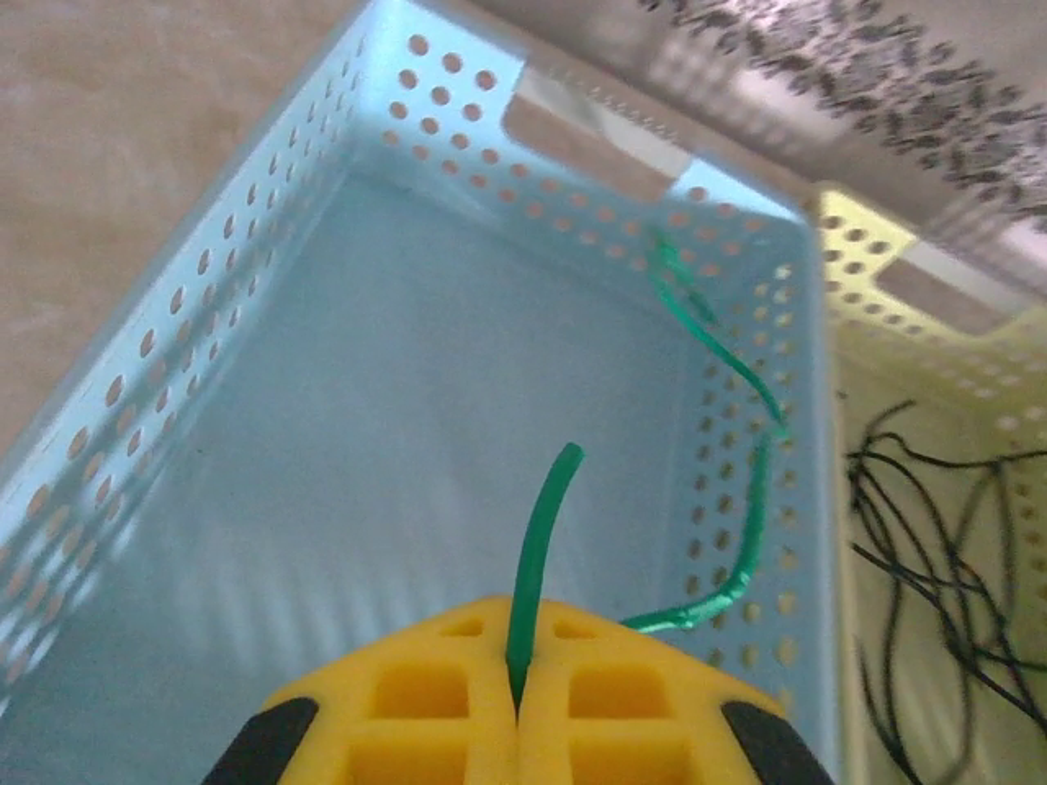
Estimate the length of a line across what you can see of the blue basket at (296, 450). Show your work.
Physical size ≈ 23.4 cm
Opposite edges: (55, 395), (825, 383)
Apparent size = √((825 − 55)² + (395 − 383)²) = 770 px
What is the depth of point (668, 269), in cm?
31.6
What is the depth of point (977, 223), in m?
0.500
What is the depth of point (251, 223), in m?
0.201
